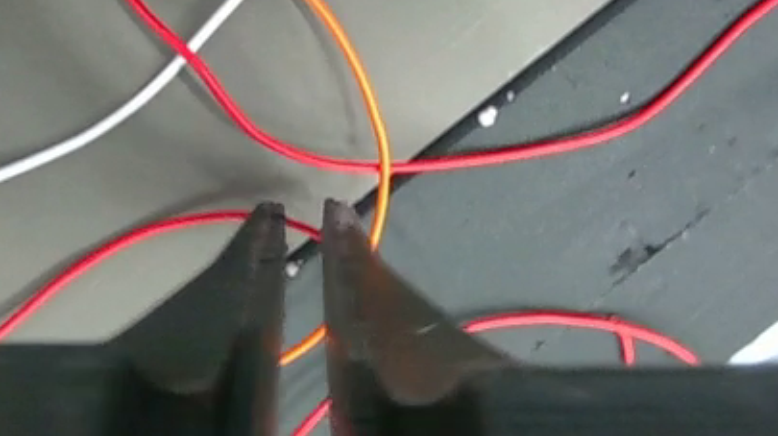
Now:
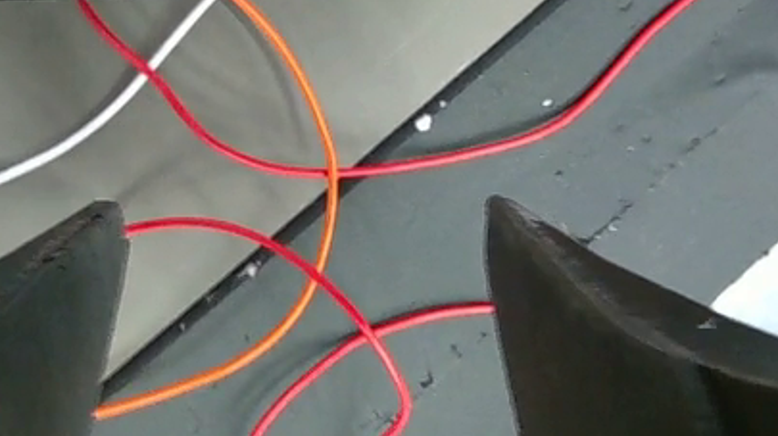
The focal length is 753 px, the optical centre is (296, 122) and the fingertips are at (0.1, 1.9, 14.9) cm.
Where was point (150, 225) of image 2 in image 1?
[184, 221]
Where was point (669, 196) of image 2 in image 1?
[750, 204]
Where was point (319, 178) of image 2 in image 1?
[369, 173]
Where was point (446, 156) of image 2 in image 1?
[510, 152]
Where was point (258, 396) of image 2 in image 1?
[293, 401]
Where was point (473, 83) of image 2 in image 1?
[545, 74]
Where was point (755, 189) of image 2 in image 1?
out of view
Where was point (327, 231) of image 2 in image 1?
[375, 229]
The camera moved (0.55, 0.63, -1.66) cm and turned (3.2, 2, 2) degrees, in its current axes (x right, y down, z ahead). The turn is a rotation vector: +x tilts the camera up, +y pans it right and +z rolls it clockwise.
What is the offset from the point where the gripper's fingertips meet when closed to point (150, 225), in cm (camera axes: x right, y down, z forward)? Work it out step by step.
Match in image 1: (184, 221)
Lens distortion: small
Without the rotation = (184, 221) rotated by (-3.2, -2, -2) degrees = (160, 269)
Parallax in y = 269 - 225 = 44 px
Pixels from centre = 269 - 122 = 147 px
Depth = (focal length × move down - pixels from centre × move ahead) / parallax = (753 × 0.63 - 147 × (-1.66)) / 44 = (474.39 - (-244.02)) / 44 = 718.41 / 44 = 16.3 cm
Right of the camera = (x - centre x) × depth / focal length = (150 - 296) × 16.3 / 753 = -3.2 cm
Down from the camera = (y - centre y) × depth / focal length = (225 - 122) × 16.3 / 753 = 2.2 cm
From the fingertips = (right, down, depth) - fingertips = (-3.2, 2.2, 16.3) - (0.1, 1.9, 14.9) = (-3.3, 0.3, 1.4) cm
Between the fingers? maybe
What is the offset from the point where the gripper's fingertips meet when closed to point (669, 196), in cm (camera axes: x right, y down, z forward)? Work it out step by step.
Match in image 1: (750, 204)
Lens distortion: small
Without the rotation = (750, 204) rotated by (-3.2, -2, -2) degrees = (721, 229)
Parallax in x = 721 - 669 = 52 px
Pixels from centre = 721 - 296 = 425 px
Depth = (focal length × move right - pixels from centre × move ahead) / parallax = (753 × 0.55 - 425 × (-1.66)) / 52 = (414.15 - (-705.5)) / 52 = 1119.65 / 52 = 21.5 cm
Right of the camera ≈ 10.8 cm
Down from the camera ≈ 2.1 cm
From the fingertips = (right, down, depth) - fingertips = (10.8, 2.1, 21.5) - (0.1, 1.9, 14.9) = (10.7, 0.2, 6.6) cm
Between the fingers? no
